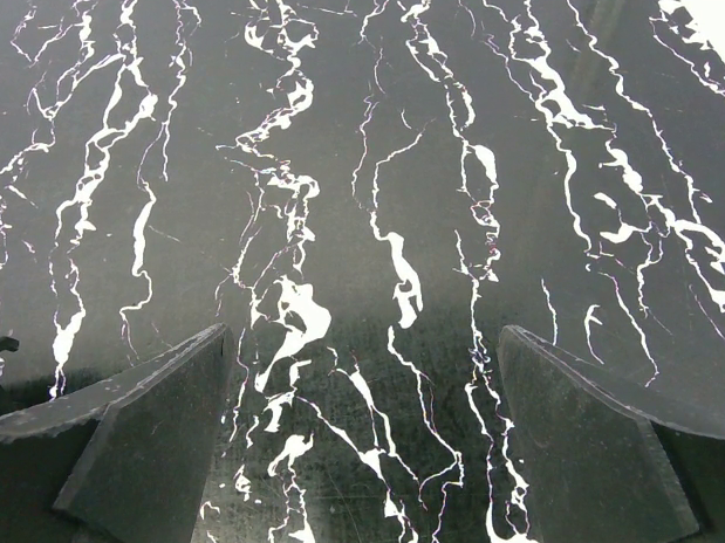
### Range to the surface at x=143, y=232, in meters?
I'd say 0.262 m.

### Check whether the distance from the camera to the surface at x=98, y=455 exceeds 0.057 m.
Yep

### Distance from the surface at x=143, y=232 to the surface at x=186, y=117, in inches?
I'd say 3.4 in.

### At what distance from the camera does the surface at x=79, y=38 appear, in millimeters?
Roughly 354 mm from the viewpoint.

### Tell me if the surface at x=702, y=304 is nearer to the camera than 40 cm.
Yep

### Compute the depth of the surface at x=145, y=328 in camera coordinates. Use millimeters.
Roughly 234 mm from the viewpoint.

